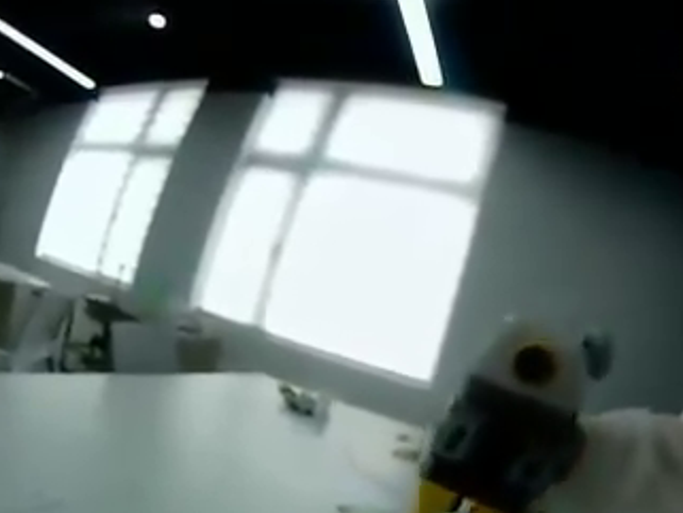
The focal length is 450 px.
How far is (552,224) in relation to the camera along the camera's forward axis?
227.1cm

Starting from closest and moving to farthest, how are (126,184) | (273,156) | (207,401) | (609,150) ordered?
1. (207,401)
2. (609,150)
3. (273,156)
4. (126,184)

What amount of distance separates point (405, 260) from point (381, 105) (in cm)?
105.0

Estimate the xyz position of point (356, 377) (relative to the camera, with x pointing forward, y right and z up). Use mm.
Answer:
(2469, 75, -677)

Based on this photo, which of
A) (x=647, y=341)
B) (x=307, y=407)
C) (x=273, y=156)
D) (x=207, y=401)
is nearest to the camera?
(x=207, y=401)

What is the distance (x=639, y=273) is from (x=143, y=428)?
2374mm

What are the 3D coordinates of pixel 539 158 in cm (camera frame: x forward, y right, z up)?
(237.4, 109.5, 60.1)

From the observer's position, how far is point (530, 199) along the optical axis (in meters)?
2.342

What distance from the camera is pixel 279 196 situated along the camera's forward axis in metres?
2.895

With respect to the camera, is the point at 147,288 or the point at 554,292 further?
the point at 147,288

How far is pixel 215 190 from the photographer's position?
3026mm

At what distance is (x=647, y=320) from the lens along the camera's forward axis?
1974mm

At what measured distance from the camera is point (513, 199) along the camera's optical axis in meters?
2.374

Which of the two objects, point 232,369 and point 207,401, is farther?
point 232,369

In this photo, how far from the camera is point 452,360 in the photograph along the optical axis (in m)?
2.300

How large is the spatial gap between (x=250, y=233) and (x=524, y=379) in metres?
2.774

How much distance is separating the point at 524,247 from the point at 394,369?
3.229 feet

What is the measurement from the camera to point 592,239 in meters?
2.177

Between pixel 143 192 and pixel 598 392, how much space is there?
11.105 feet

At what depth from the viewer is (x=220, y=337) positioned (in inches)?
110.94

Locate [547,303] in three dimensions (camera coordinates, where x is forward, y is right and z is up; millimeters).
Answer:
(2187, 1082, -227)

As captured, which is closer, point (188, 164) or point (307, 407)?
point (307, 407)

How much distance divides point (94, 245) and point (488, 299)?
305.1 cm
